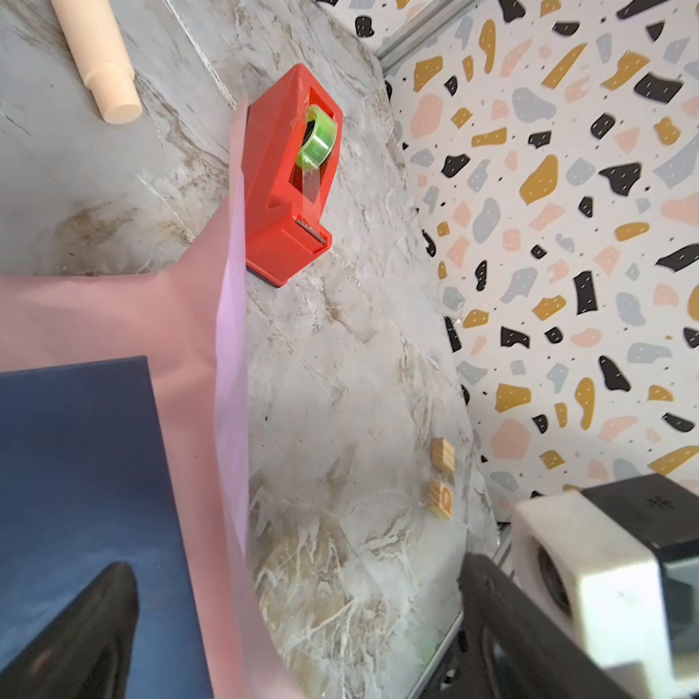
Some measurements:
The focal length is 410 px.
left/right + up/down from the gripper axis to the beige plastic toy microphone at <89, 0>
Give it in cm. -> left 11.9 / up 15.1
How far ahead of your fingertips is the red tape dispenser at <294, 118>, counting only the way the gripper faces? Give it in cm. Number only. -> 29.0
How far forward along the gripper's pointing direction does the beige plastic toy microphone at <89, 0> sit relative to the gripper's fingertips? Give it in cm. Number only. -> 24.1
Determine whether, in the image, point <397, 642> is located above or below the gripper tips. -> Below
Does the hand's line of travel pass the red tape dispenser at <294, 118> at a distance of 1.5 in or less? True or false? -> False
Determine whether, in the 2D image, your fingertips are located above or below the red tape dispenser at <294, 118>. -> Below
